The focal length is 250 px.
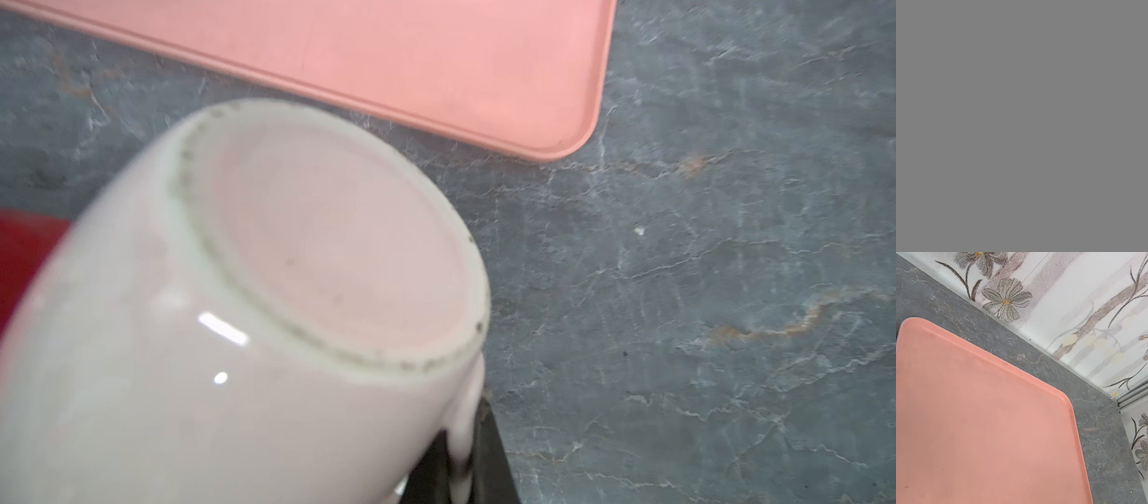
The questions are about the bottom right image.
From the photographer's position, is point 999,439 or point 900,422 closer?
point 900,422

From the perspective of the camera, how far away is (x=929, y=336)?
0.403 meters

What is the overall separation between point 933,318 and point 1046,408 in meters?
0.258

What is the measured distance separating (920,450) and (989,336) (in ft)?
0.863

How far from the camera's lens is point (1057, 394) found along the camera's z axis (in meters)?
0.574

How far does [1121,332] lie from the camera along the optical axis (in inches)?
26.84

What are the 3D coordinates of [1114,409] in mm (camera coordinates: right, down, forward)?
(327, 105, 816)

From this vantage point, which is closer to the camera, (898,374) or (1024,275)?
(898,374)

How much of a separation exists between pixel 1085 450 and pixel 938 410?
0.358 metres

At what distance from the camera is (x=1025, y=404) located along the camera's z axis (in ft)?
1.579

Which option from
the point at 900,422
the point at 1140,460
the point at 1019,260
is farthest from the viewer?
the point at 1140,460

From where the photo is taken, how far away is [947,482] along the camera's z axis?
1.012ft

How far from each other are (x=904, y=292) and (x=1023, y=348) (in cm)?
25.2

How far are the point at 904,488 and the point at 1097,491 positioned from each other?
0.392 meters

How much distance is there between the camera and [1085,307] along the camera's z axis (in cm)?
61.3

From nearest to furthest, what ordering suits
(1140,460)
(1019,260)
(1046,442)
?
(1046,442) → (1019,260) → (1140,460)

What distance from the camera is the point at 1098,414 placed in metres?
0.707

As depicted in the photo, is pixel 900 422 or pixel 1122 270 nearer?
pixel 900 422

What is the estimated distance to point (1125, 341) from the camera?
0.709 m

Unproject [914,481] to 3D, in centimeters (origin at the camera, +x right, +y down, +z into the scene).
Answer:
(-11.4, 10.6, 28.7)

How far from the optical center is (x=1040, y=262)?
1.718ft

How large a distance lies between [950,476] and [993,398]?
0.146 metres

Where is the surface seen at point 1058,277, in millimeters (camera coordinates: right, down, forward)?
(84, -205, 550)
